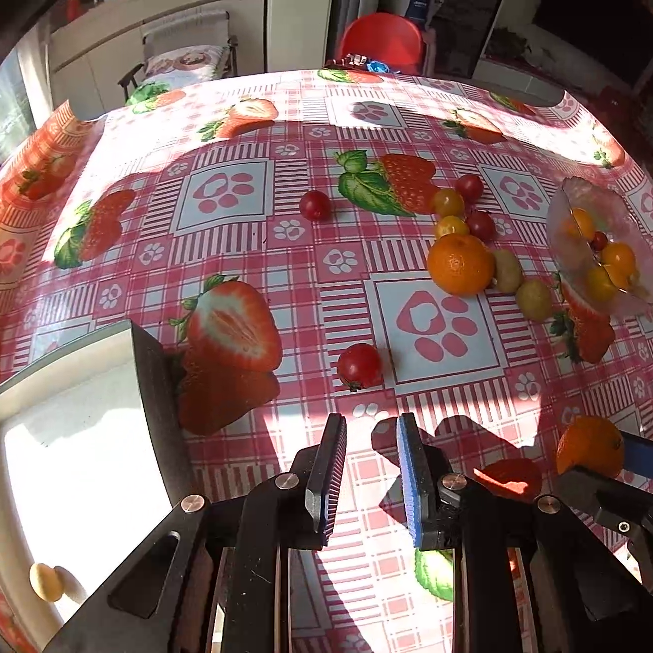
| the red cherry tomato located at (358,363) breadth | 0.021 m. |
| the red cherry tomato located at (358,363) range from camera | 0.141 m. |
